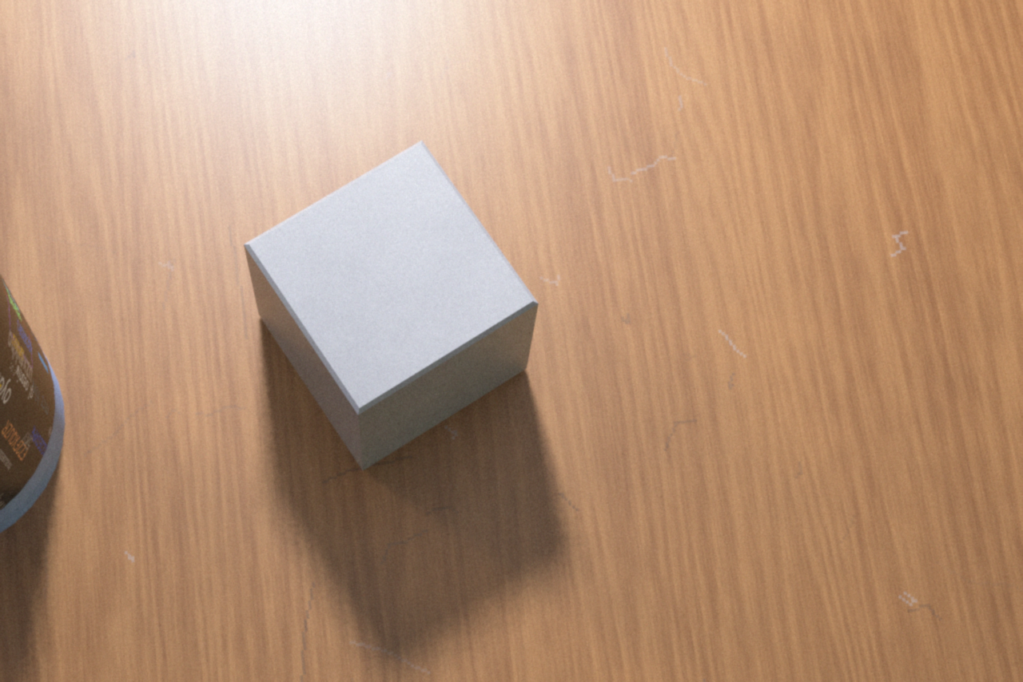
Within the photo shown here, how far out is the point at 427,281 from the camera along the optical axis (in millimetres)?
456

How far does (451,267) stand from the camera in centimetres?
45.7

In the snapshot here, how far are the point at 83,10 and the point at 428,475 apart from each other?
0.534 feet

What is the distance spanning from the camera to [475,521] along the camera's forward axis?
0.489 metres

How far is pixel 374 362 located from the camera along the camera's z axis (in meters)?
0.448

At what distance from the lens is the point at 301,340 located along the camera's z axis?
1.508 feet

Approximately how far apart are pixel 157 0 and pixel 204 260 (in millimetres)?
79

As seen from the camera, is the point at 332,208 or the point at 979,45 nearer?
the point at 332,208

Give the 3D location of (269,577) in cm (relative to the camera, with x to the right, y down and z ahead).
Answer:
(-6.0, 5.9, 48.2)

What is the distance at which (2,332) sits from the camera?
1.367 feet

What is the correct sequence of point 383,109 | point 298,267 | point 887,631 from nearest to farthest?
point 298,267, point 887,631, point 383,109

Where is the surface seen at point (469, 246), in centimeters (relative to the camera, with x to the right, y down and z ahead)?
(-1.0, -2.3, 45.9)

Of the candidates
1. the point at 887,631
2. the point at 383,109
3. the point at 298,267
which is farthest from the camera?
the point at 383,109

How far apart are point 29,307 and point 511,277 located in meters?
0.133

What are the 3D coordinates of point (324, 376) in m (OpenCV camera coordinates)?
(-0.044, 0.008, 0.458)

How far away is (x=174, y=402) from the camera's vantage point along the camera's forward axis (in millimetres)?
495

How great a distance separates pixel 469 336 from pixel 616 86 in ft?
0.368

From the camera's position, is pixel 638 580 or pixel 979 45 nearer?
pixel 638 580

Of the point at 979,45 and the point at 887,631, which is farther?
the point at 979,45

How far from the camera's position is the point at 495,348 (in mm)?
467

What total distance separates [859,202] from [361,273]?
5.83 inches

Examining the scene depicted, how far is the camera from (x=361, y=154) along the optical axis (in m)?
0.521

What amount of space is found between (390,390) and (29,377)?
0.083 m
